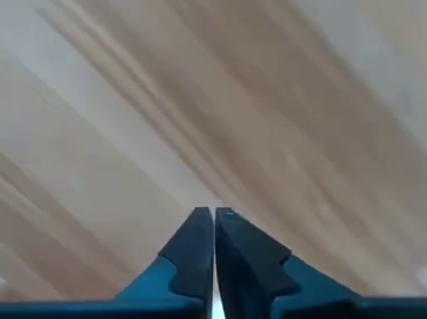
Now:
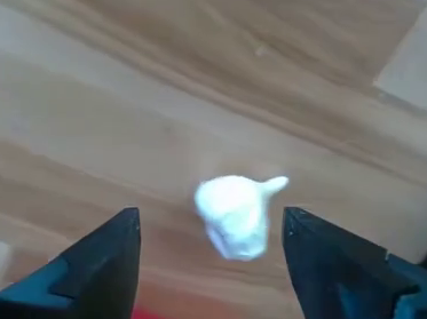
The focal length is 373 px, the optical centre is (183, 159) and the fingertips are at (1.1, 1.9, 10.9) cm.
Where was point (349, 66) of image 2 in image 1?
[398, 250]
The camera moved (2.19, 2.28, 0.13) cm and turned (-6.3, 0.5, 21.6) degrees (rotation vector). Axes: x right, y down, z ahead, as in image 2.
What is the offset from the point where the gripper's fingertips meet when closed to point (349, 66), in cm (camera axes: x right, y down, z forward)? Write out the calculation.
In image 1: (398, 250)
Lens distortion: small
Corrected for the turn = (398, 250) rotated by (6.3, -0.5, -21.6) degrees = (402, 125)
Parallax in y = 125 - 66 = 59 px
Pixels from centre = 125 - 159 = -34 px
Depth = (focal length · move down - pixels from centre · move ahead) / parallax = (373 · 2.28 - (-34) · 0.13) / 59 = (850.44 - (-4.42)) / 59 = 854.86 / 59 = 14.5 cm
Right of the camera = (x - centre x) · depth / focal length = (349 - 183) · 14.5 / 373 = 6.5 cm
Down from the camera = (y - centre y) · depth / focal length = (66 - 159) · 14.5 / 373 = -3.6 cm
Offset = (right, down, depth) - fingertips = (6.5, -3.6, 14.5) - (1.1, 1.9, 10.9) = (5.4, -5.5, 3.6) cm
Between the fingers? no
